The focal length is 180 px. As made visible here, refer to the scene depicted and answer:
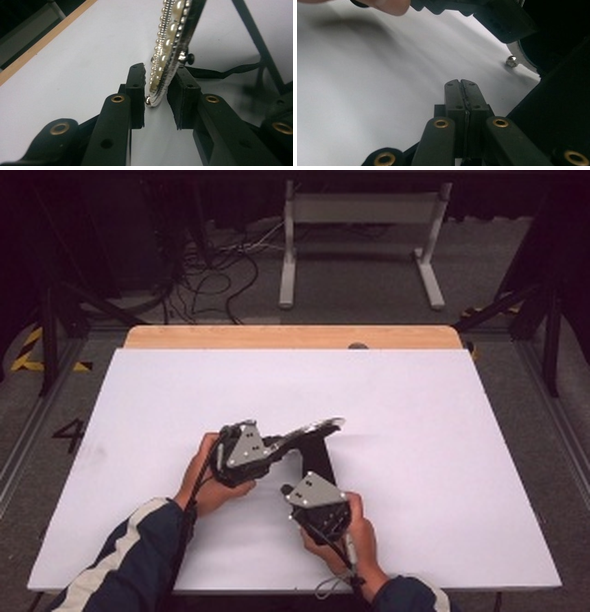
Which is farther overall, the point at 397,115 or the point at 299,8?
the point at 299,8

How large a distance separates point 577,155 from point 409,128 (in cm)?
9.2

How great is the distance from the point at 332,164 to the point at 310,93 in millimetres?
53

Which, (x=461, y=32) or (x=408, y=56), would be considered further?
(x=461, y=32)

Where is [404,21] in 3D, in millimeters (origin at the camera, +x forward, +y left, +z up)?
(188, 41, 65)

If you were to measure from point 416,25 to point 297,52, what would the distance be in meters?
0.106

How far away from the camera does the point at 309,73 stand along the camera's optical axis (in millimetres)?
130

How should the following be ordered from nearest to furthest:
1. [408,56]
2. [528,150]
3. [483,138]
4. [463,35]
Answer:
[528,150]
[483,138]
[408,56]
[463,35]

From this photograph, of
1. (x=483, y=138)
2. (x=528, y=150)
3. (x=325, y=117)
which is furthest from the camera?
(x=325, y=117)

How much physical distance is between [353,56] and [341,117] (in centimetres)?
5.6

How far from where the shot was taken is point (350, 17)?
0.577 feet

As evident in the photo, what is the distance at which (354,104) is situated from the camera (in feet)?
0.401

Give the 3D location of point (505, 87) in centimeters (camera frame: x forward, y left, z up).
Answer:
(15.8, -5.6, -0.4)

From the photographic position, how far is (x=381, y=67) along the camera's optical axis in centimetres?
14.6

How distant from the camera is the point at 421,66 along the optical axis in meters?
0.154

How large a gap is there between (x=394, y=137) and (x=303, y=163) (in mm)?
49

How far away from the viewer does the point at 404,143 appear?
0.113 m

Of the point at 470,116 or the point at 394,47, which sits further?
the point at 394,47

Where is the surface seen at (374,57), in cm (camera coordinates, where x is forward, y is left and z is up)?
(15.1, 5.9, 2.2)

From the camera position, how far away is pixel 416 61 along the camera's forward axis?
157 millimetres

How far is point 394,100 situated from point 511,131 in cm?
9.0

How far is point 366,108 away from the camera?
0.401ft

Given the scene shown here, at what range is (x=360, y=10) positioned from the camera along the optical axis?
0.186 metres
